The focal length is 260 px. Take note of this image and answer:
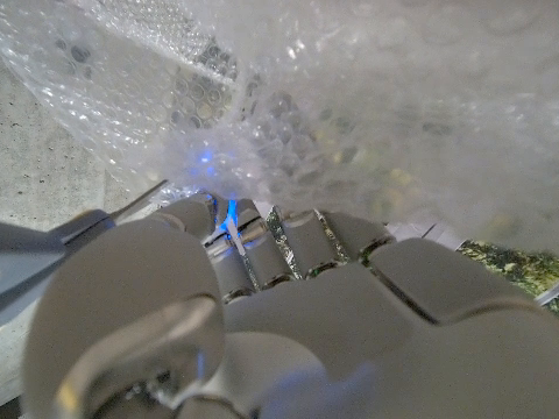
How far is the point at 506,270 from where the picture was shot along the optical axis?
441 mm

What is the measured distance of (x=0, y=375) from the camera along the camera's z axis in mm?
884

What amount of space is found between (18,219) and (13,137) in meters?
0.233

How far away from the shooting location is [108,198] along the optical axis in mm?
852

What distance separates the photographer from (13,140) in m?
0.564

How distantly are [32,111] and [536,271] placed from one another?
1.028 metres

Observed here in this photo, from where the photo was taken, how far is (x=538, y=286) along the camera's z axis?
42.4 cm

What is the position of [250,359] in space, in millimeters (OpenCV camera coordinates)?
(-6, 28, 52)

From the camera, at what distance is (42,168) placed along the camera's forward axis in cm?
64.3

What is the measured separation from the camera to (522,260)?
0.431 m

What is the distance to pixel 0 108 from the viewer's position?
1.699 feet

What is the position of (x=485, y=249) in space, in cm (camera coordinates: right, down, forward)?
(31.9, 5.9, 45.1)

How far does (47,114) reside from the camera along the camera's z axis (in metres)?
0.593

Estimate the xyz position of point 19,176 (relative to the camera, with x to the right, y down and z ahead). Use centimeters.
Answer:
(-69.1, -8.2, 60.8)
